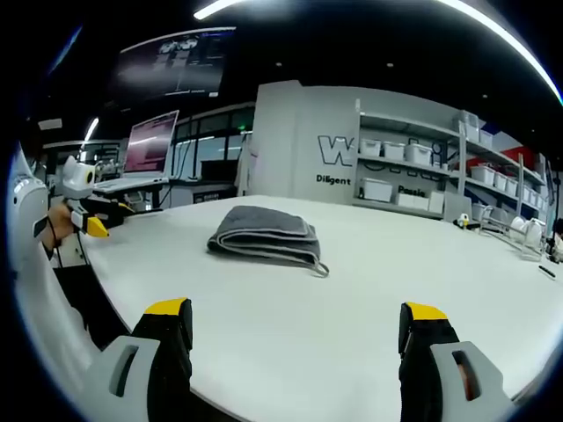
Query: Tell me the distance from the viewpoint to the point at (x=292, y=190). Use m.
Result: 2.97 m.
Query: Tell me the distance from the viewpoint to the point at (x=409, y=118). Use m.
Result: 2.21 m.
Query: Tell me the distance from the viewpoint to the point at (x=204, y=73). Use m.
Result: 0.46 m.
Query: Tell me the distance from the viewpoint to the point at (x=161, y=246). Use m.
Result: 0.31 m.
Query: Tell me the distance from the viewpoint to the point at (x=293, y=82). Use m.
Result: 2.55 m.
